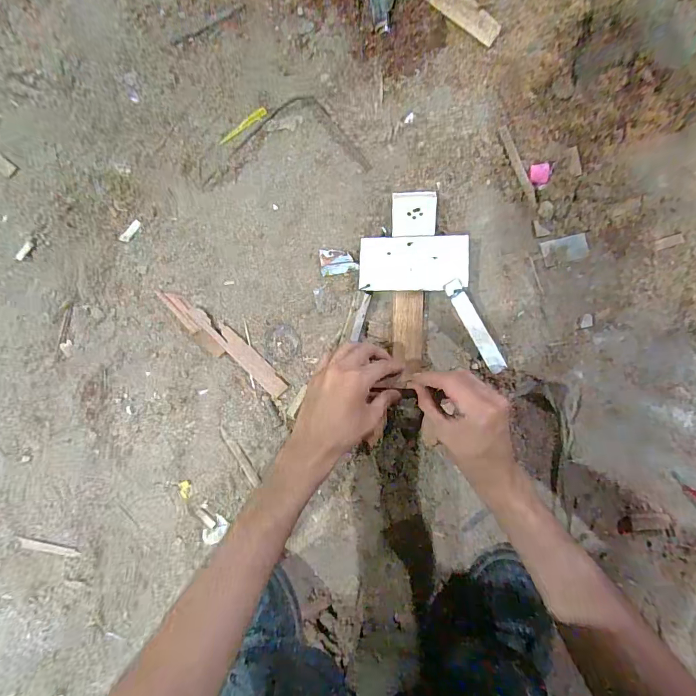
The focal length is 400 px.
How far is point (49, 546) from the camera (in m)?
0.471
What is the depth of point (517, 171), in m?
0.486
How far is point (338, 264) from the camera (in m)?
0.476
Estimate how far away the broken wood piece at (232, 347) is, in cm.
47.9
